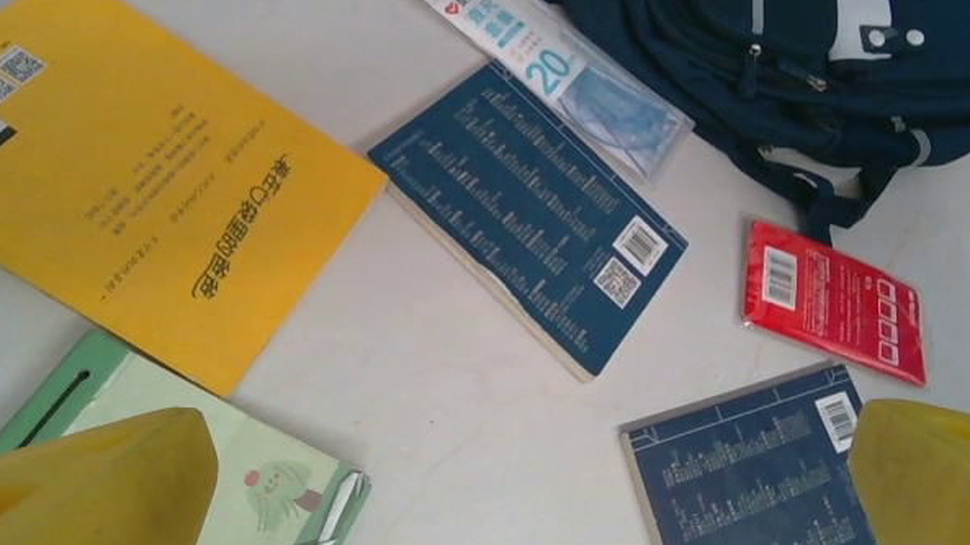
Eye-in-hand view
TCP lateral offset to the yellow book located at <161, 167>: 18.6 centimetres to the left
fingertips to the yellow book located at <161, 167> along approach axis: 22.5 centimetres
